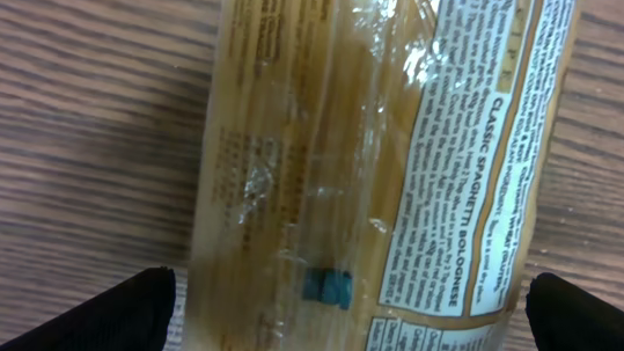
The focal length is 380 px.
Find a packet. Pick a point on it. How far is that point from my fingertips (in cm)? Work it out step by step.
Where the fingertips would meet: at (350, 290), depth ≈ 9.5 cm
Packet: at (394, 55), depth ≈ 6.8 cm
Ahead = object depth - fingertip depth = 6.8 - 9.5 = -2.7 cm
Right of the fingertips ≈ 0.8 cm
Down from the fingertips ≈ -5.2 cm
Distance = √(ahead² + right² + down²) = √((-2.7)² + 0.8² + (-5.2)²) = 5.9 cm
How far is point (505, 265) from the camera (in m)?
0.083
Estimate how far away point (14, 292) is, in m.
0.110
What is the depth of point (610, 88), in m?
0.111
